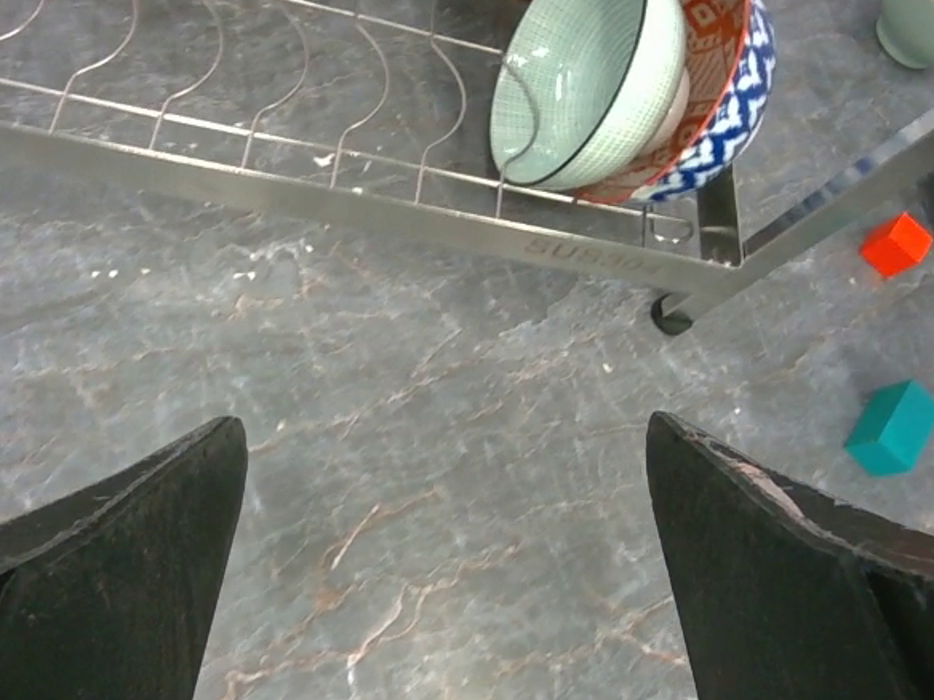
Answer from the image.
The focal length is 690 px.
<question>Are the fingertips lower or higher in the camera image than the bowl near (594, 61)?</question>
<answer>lower</answer>
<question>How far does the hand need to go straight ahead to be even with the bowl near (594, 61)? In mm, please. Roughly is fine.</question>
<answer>238 mm</answer>
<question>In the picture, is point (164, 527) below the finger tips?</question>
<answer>yes</answer>
